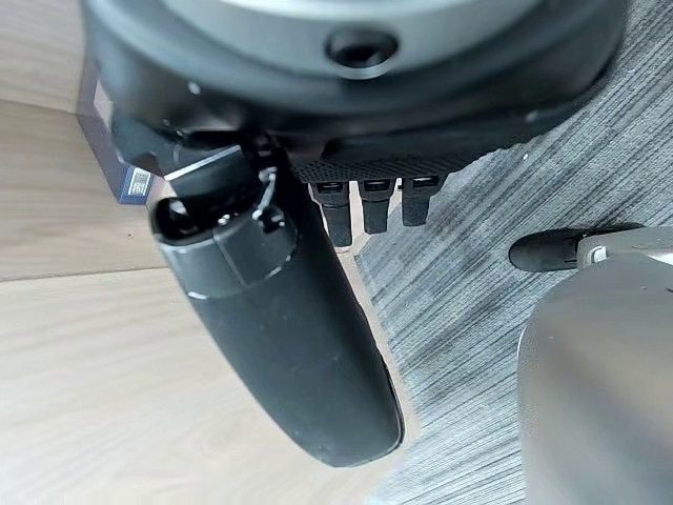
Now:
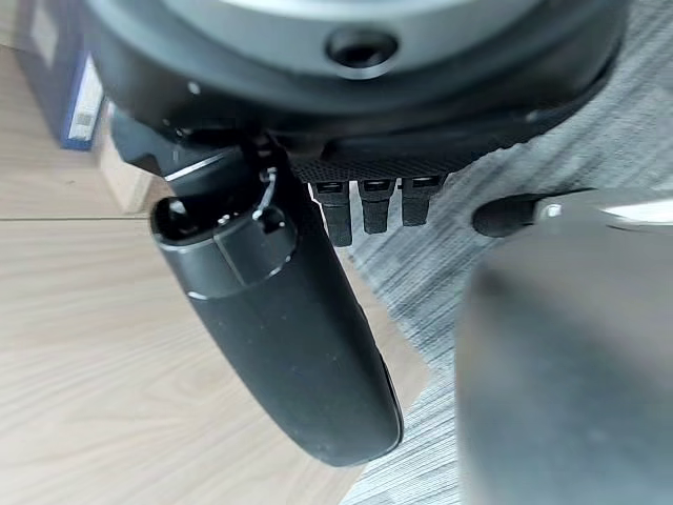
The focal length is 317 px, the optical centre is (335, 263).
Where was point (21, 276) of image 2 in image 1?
[87, 327]
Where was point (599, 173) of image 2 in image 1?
[642, 207]
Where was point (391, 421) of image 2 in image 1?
on the gripper
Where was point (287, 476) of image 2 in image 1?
out of view
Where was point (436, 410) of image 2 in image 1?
[478, 452]
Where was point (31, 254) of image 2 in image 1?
[95, 306]
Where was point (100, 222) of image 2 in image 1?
[155, 272]
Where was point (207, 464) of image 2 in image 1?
out of view
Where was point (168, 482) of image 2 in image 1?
out of view
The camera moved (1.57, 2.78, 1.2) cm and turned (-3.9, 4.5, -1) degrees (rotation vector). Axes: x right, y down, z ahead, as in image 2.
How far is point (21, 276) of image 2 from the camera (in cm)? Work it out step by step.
Same point in image 1: (87, 327)
Lens distortion: small
Corrected for the turn = (87, 327) rotated by (3.9, -4.5, 1) degrees = (46, 304)
Disparity in y = 304 - 276 = 28 px
Pixels from centre = 304 - 263 = 41 px
Depth = (focal length * move down - pixels from centre * move ahead) / disparity = (317 * 2.78 - 41 * 1.2) / 28 = (881.26 - 49.2) / 28 = 832.06 / 28 = 29.7 cm
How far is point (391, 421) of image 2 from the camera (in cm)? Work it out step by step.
Same point in image 1: it moves with the camera, so can't triangulate
Estimated depth ≈ 7.9 cm
